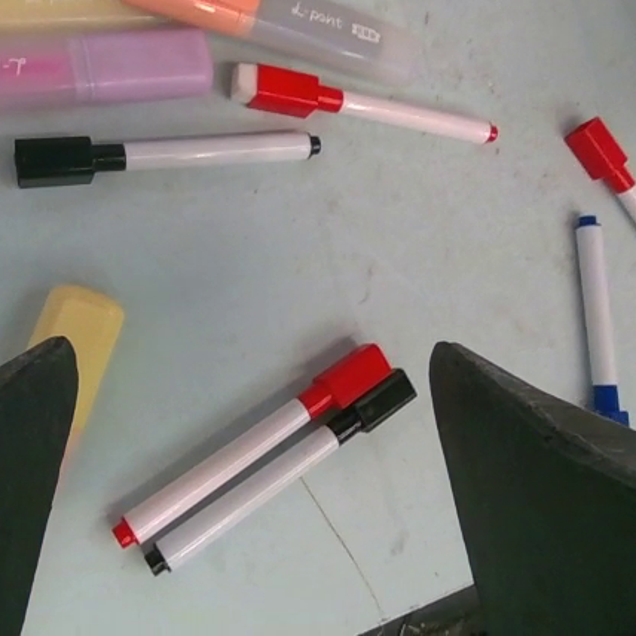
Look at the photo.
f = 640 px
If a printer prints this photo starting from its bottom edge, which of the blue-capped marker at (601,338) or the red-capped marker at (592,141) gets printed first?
the blue-capped marker
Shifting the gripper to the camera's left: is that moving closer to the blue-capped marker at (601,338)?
no
